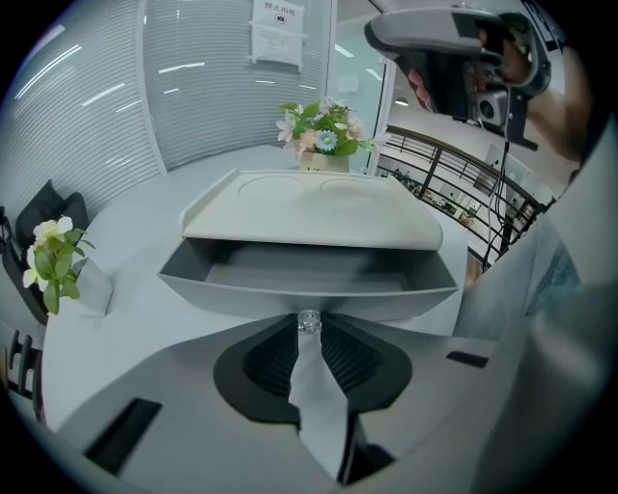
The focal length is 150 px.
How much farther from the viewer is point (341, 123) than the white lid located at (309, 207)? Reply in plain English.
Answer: Along the viewing axis, point (341, 123) lies beyond the white lid located at (309, 207) by 8.5 cm.
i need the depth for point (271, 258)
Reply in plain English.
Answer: From the lens, point (271, 258) is about 17.3 cm away.
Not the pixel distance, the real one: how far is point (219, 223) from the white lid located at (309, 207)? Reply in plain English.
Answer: The segment joining point (219, 223) and the white lid located at (309, 207) has a length of 8.6 cm.
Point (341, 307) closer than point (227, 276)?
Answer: Yes
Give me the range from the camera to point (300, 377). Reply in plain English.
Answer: The depth of point (300, 377) is 9.3 cm.
